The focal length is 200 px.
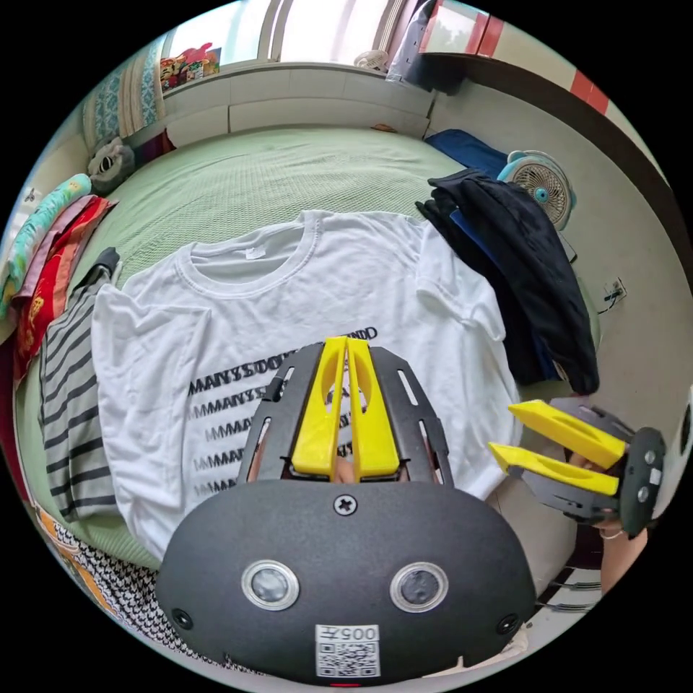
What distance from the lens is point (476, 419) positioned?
203 millimetres

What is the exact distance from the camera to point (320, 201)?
1.011ft

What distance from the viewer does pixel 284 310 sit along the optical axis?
0.732 ft

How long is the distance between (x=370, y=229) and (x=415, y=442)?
0.322 meters

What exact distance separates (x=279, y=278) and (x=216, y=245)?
123 millimetres

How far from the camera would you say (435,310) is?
24.6 centimetres

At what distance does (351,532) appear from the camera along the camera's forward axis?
4.0 centimetres

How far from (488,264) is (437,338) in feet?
0.500

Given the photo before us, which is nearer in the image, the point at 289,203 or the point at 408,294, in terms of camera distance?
the point at 408,294

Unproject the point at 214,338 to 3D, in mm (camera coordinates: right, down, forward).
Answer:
(-150, -15, 197)

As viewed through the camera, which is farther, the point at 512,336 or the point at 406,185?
the point at 406,185

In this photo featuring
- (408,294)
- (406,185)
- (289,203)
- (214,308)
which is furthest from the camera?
(406,185)

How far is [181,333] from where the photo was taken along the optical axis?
186mm

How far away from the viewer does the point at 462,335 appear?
23.5 centimetres

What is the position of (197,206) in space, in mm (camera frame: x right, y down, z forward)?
(-306, -292, 275)

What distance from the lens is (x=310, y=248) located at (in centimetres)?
26.0

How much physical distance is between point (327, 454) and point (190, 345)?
212mm

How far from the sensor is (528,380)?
0.219 m

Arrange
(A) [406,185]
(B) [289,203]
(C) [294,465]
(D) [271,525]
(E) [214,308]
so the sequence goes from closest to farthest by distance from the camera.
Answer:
(D) [271,525]
(C) [294,465]
(E) [214,308]
(B) [289,203]
(A) [406,185]

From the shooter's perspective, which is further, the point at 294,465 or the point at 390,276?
the point at 390,276

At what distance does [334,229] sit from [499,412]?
0.347 m

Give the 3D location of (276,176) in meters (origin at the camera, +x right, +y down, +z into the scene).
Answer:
(-0.165, -0.397, 0.343)

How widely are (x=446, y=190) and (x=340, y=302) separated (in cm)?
24.1
